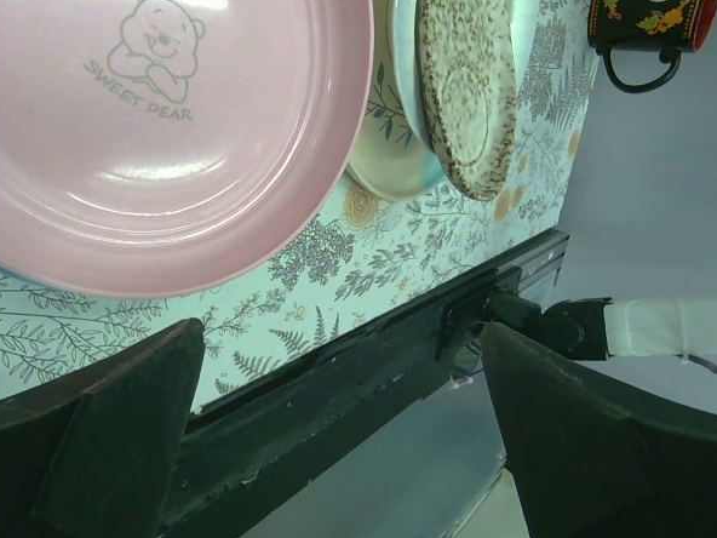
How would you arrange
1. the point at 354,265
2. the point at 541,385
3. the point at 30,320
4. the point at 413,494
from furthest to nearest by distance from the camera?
the point at 413,494 → the point at 354,265 → the point at 30,320 → the point at 541,385

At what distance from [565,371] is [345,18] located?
0.197 meters

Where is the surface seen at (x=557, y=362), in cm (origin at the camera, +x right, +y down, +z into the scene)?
(4.4, 2.1, 10.5)

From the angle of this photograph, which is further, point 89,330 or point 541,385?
point 89,330

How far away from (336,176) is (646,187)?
631 millimetres

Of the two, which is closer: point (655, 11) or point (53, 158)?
point (53, 158)

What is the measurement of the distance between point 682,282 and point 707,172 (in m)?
0.163

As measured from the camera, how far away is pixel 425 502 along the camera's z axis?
0.685 metres

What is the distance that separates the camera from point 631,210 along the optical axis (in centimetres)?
72.1

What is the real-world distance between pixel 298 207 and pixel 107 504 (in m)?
0.172

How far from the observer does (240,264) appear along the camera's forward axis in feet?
0.731

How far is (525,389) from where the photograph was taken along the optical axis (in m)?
0.113

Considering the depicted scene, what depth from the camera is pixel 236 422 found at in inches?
12.54

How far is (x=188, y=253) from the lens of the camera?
212mm

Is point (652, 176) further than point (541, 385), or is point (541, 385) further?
point (652, 176)

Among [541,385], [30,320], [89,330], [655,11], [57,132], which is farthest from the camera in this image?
[655,11]

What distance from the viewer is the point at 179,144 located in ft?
0.672

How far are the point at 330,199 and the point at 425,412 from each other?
34.8cm

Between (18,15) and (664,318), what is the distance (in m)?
0.524

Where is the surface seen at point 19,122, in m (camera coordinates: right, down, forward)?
(-0.118, -0.051, 0.161)

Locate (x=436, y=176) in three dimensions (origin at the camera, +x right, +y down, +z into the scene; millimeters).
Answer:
(63, -75, 389)

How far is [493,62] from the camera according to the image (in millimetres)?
342

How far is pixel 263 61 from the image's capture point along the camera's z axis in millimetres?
221
